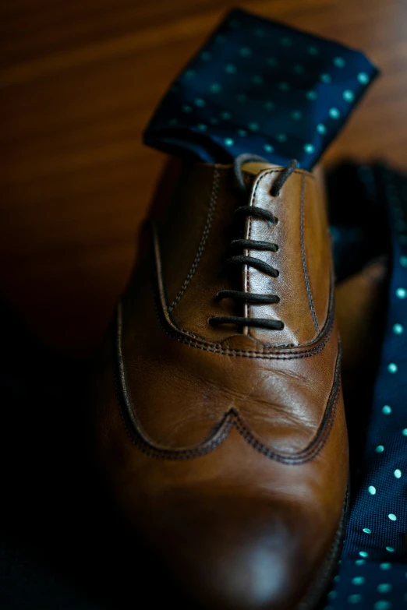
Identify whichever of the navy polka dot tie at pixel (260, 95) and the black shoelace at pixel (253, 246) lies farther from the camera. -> The navy polka dot tie
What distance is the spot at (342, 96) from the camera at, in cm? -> Roughly 37.6 centimeters
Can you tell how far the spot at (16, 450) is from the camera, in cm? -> Roughly 33.3 centimeters
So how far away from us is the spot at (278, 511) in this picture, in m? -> Roughly 0.259 meters
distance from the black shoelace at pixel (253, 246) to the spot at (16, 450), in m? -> Roughly 0.132 meters
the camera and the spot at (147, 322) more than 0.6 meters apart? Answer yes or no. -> No
